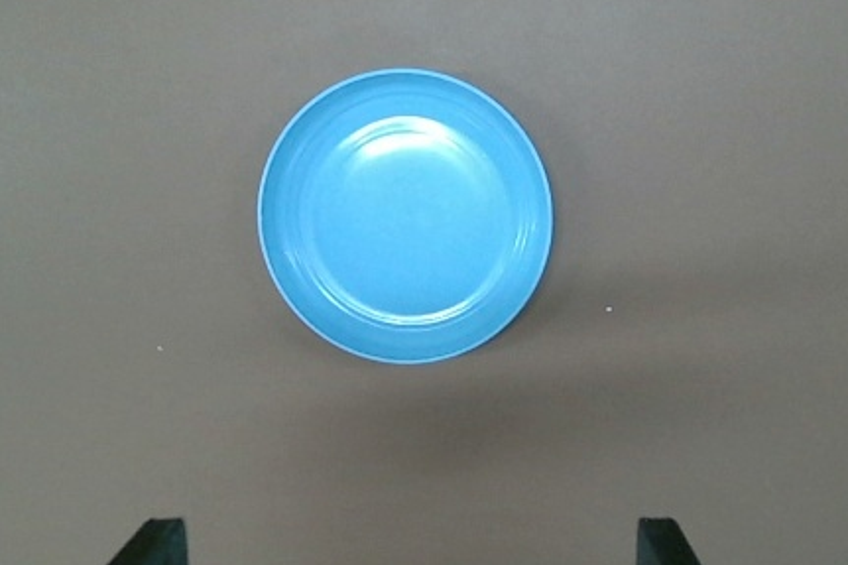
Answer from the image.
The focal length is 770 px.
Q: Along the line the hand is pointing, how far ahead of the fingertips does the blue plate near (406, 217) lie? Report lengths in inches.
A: 14.5
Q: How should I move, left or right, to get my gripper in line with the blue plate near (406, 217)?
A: left
